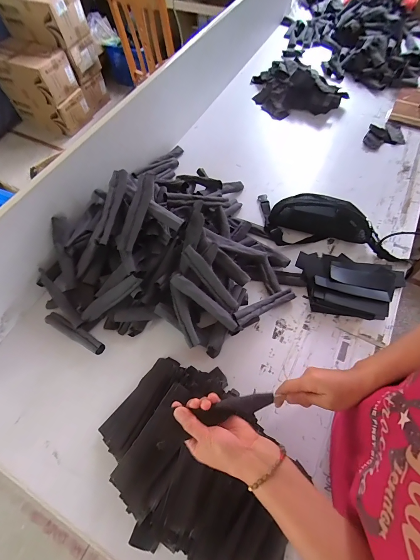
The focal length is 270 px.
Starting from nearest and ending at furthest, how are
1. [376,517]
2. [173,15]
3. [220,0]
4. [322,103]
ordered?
[376,517]
[322,103]
[220,0]
[173,15]

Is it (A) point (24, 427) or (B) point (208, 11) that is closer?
(A) point (24, 427)

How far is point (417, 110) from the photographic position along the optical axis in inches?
44.96

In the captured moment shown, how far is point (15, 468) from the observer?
22.14 inches

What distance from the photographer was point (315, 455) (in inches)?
22.31

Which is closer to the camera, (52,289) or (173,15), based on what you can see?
(52,289)

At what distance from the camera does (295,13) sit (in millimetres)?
1393

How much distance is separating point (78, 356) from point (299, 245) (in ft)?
2.249

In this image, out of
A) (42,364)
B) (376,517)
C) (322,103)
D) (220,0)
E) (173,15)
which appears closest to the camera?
(376,517)

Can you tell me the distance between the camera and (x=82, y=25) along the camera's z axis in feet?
6.153

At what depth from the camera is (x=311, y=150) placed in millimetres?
1189

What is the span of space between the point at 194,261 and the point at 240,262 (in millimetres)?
178

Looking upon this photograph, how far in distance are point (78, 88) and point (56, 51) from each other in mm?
228

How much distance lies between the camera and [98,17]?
2066 mm

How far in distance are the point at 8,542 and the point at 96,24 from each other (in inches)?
125.93

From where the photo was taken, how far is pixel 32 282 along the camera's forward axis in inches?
27.70

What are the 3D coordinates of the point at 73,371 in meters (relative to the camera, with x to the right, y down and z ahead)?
(-0.337, 0.228, 0.672)

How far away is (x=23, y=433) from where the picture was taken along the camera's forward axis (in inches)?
23.62

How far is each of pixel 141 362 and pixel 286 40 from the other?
1.633 metres

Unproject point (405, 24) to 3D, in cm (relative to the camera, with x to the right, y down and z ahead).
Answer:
(94.6, -123.9, 131.5)

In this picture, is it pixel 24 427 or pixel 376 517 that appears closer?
pixel 376 517

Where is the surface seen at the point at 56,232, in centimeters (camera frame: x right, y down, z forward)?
(-39.3, -12.1, 69.5)

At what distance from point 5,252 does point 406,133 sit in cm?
142.4
